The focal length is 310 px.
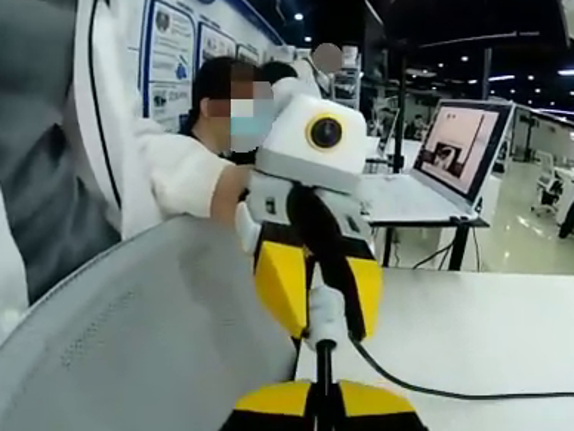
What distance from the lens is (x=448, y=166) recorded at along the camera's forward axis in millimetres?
648

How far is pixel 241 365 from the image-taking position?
0.32 m

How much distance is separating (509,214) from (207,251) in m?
4.16

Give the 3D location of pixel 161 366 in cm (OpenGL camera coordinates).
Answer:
(-11.3, -12.7, -23.3)

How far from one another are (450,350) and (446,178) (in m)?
0.41

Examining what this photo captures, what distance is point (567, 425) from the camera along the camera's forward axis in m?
0.21

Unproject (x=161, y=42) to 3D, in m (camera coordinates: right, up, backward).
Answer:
(-0.929, 1.244, -1.859)

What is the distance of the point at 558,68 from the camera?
10.441 ft

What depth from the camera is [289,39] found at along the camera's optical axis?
4463mm

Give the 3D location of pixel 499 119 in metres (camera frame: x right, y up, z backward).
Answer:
(0.408, 0.203, -0.489)

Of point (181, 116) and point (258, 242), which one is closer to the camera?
point (258, 242)

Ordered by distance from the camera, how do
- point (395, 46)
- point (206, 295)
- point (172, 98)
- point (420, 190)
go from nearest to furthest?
point (206, 295)
point (420, 190)
point (395, 46)
point (172, 98)

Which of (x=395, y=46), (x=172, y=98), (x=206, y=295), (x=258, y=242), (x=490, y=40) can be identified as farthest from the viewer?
(x=172, y=98)

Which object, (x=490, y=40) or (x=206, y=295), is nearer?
(x=206, y=295)

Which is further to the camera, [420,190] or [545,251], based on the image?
[545,251]

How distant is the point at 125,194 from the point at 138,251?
0.172ft

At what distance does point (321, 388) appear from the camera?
111 millimetres

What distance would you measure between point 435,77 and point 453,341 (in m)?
4.90

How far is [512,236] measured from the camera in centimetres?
263.0

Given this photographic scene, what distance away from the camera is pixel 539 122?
393.7cm

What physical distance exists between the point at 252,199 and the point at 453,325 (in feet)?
1.45

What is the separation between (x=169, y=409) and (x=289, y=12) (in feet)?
15.87

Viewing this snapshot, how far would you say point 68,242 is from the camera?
0.20m
